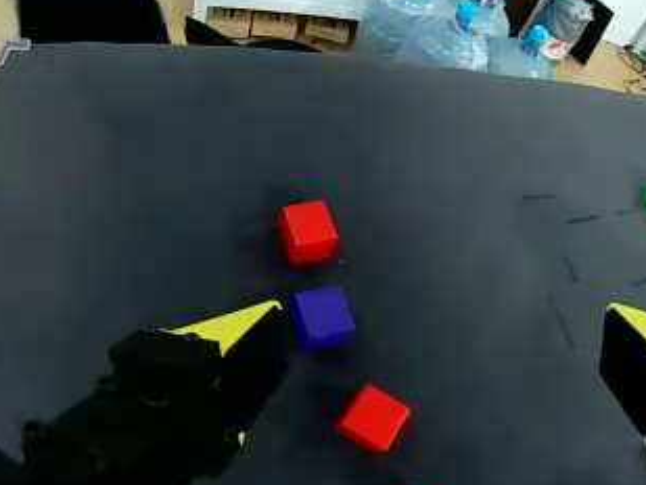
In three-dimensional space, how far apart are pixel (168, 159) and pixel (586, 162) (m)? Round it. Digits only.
0.43

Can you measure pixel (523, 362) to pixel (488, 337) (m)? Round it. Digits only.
0.03

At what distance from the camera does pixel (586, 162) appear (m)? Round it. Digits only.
0.43

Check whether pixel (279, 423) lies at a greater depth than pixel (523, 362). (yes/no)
No

